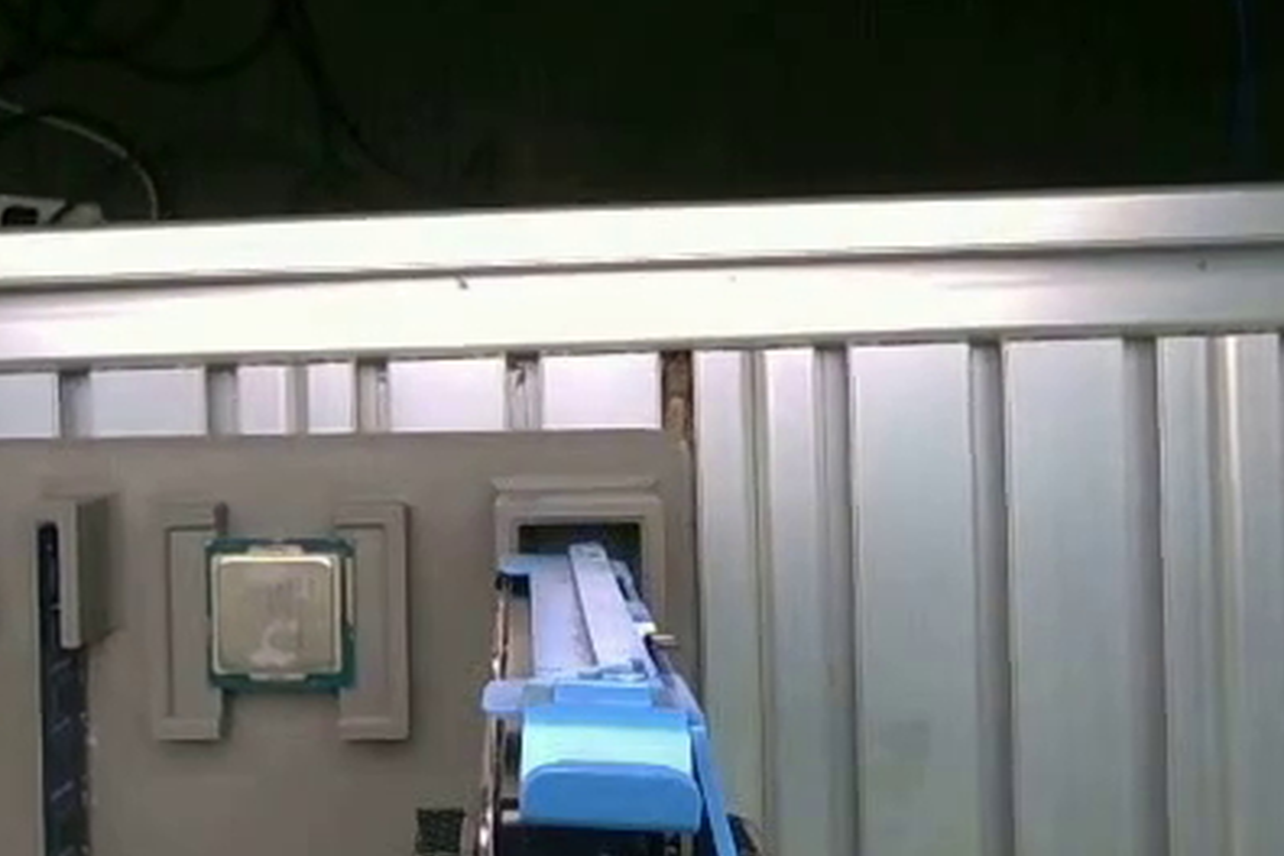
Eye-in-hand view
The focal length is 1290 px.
What's the processor chip's width in metres? Just the number. Answer: 0.03
